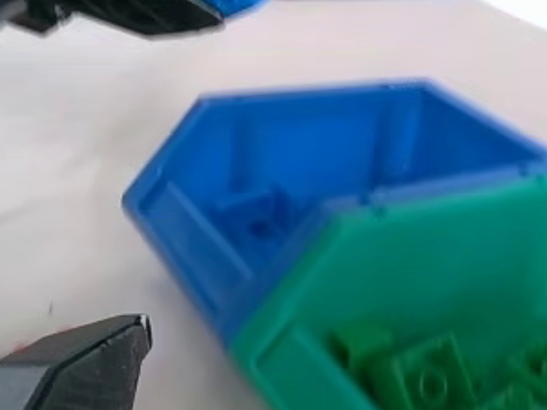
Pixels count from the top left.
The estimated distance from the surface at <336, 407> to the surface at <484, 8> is 0.797 metres.
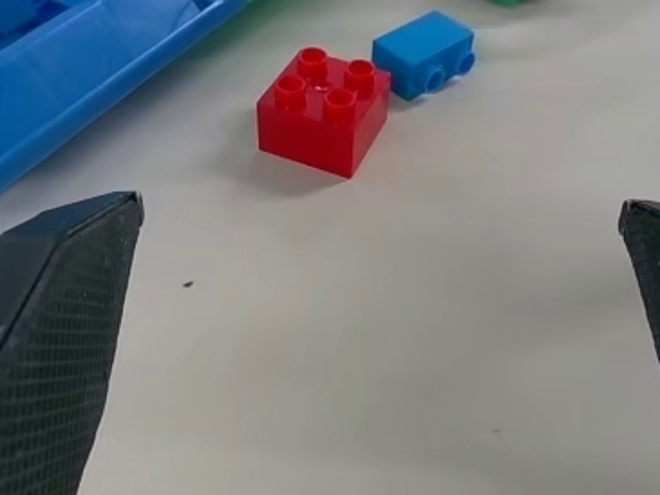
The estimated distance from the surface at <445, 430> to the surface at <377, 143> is 0.100 metres.
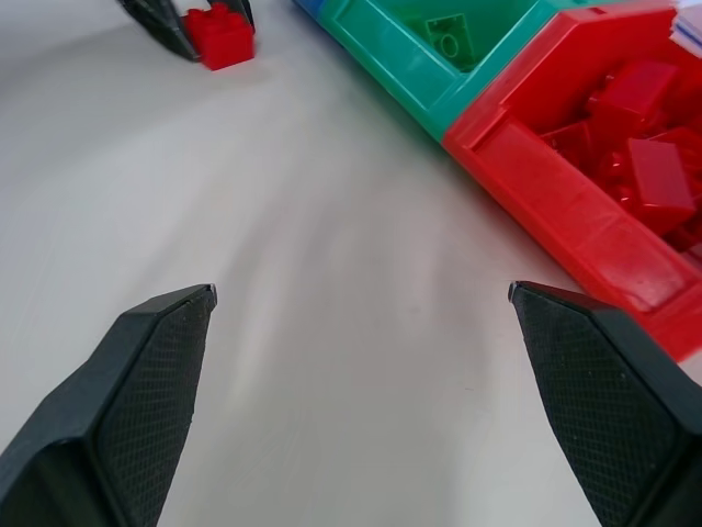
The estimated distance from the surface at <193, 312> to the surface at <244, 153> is 0.149 metres.
